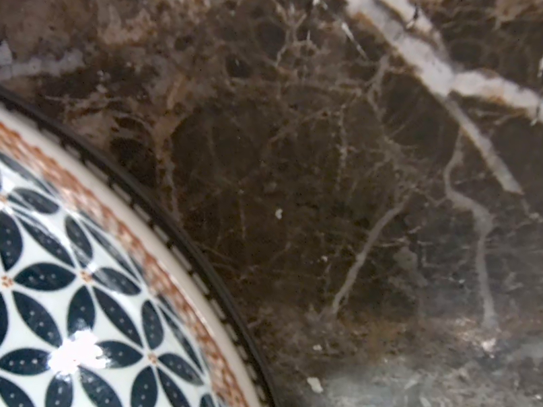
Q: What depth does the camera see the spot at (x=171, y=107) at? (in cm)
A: 13
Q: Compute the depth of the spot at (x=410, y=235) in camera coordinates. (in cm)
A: 12
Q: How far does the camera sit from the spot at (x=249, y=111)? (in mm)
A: 122
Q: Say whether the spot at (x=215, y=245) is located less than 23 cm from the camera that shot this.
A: yes
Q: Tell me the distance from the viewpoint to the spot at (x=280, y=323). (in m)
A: 0.13
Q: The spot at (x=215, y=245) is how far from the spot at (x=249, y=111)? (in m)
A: 0.04
